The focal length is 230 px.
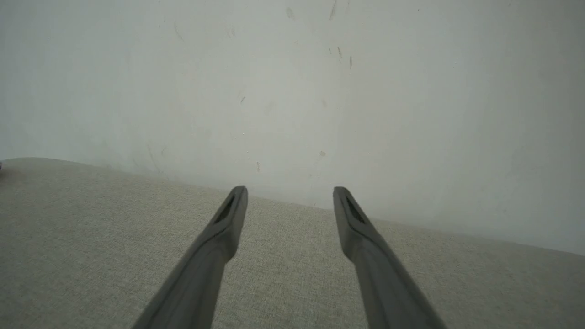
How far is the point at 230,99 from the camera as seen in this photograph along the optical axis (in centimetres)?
40.5

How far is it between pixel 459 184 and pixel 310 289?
322 millimetres

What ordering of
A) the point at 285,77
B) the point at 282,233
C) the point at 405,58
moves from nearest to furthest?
the point at 282,233 < the point at 405,58 < the point at 285,77

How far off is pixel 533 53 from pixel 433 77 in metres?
0.119

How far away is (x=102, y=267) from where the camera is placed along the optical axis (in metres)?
0.198

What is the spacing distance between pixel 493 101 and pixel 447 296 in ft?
0.881

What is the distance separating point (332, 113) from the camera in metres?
0.371

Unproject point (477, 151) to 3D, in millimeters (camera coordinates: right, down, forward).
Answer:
(286, -21, 338)

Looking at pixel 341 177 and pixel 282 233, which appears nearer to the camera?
pixel 282 233

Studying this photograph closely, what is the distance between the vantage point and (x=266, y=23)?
0.330 metres

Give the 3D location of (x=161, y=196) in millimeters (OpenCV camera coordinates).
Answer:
(-189, 47, 329)

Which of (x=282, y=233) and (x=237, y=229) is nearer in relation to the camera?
(x=237, y=229)

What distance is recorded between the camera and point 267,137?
0.424 metres

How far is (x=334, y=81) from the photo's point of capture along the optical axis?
1.129ft

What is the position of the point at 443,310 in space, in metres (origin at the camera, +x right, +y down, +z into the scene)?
(0.130, 0.124, 0.186)

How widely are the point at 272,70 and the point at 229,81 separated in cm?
8.1

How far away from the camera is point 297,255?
23.5 centimetres

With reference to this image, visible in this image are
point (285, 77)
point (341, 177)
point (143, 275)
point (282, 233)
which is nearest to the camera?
point (143, 275)

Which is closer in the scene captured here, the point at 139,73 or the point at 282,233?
the point at 282,233

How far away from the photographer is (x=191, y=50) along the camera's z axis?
37.9cm

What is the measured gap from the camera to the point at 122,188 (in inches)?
13.48

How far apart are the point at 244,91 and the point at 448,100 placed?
0.315 m

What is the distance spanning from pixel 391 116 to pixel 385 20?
0.132m
